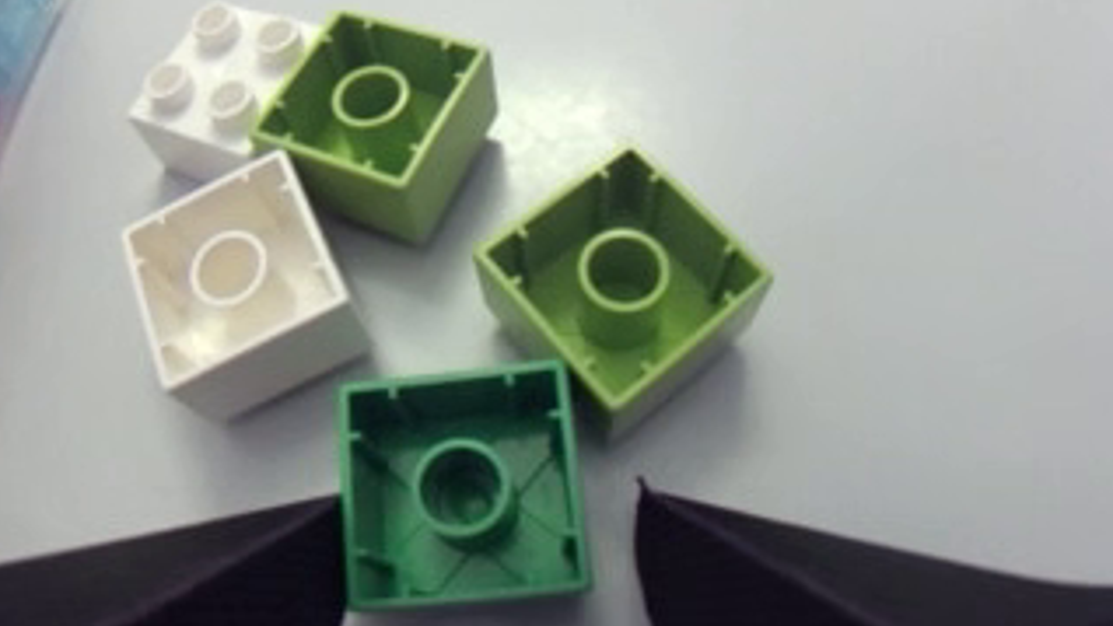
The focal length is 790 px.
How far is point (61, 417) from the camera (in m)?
0.134
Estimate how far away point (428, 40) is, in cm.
13.3
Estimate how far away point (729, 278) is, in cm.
11.7
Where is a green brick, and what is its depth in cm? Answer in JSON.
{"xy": [383, 110], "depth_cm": 13.8}
